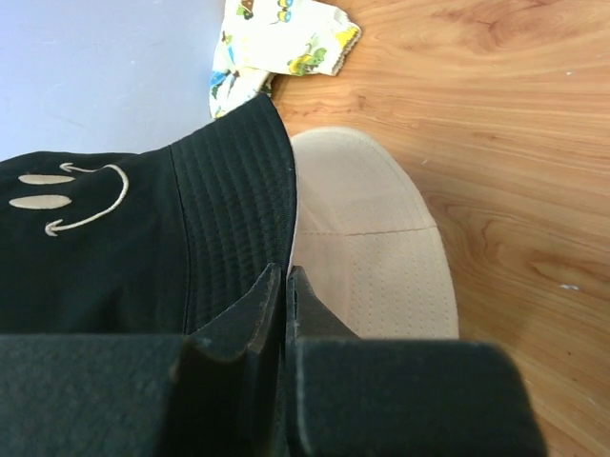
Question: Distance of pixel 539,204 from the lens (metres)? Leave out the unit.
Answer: 0.263

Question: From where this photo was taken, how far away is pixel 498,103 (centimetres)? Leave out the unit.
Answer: 31.5

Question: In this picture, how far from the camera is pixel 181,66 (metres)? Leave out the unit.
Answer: 0.660

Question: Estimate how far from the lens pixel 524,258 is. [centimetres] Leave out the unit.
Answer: 26.0

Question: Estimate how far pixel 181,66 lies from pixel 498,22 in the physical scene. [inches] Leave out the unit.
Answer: 20.4

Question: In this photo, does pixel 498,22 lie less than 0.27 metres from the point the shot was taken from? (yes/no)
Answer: no

